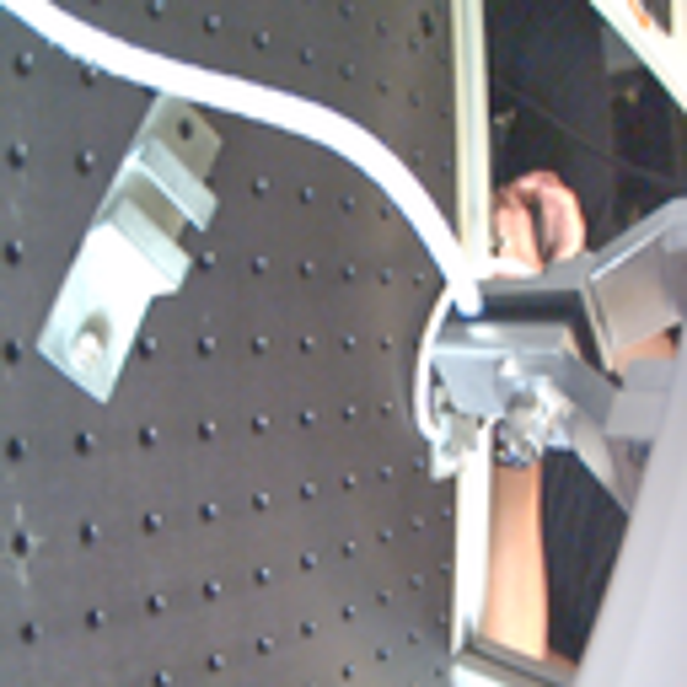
Estimate the camera's range to the spot at (x=77, y=362). Measure in cm. Just the number.
=> 18.0
The spot at (x=77, y=362) and the spot at (x=34, y=437): distance, in cm? Just the number.
=> 2.4
Could you estimate how far the fixture at (x=131, y=238) is from the camera, in cm? Just the number.
=> 16.9
the depth at the spot at (x=147, y=582), in cm? Just the number.
=> 20.1
Which lies at the greater depth: the spot at (x=507, y=480) or the spot at (x=415, y=260)?
=> spot at (x=507, y=480)
distance from camera to the spot at (x=34, y=437), in cm? Just the number.
=> 17.4
